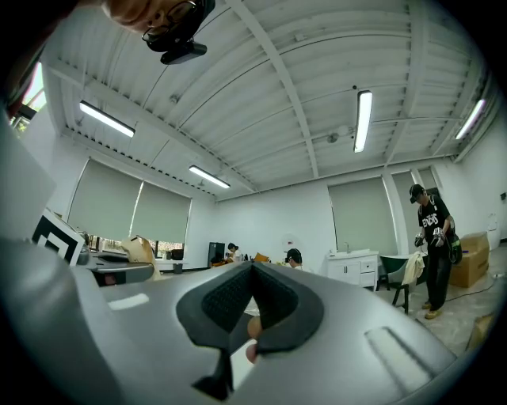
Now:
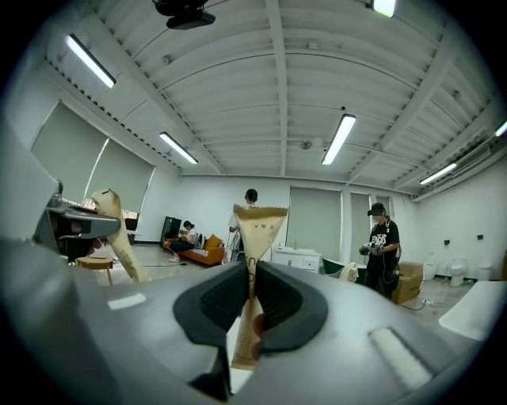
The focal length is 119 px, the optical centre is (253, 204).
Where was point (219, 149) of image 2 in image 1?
[247, 168]
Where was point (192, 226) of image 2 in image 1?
[237, 248]
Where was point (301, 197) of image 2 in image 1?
[342, 194]
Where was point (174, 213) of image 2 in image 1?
[217, 238]
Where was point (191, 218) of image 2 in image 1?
[234, 240]
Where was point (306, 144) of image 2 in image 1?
[333, 136]
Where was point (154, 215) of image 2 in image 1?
[199, 243]
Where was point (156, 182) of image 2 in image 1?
[195, 212]
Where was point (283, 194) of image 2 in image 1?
[322, 196]
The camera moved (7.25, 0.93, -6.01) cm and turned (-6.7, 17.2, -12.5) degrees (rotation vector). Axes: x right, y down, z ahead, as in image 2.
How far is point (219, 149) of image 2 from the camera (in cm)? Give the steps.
Match in image 1: (247, 168)
Lens distortion: small
Corrected for the turn = (247, 168) rotated by (6.7, -17.2, 12.5) degrees = (219, 145)
Shift in y = 145 − 149 = -4 px, too small to triangulate
Depth by eye ≈ 262.4 cm
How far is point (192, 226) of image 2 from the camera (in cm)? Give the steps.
Match in image 1: (237, 248)
Lens distortion: small
Corrected for the turn = (237, 248) rotated by (6.7, -17.2, 12.5) degrees = (191, 228)
Shift in y = 228 − 226 = 2 px, too small to triangulate
Depth by eye ≈ 280.2 cm
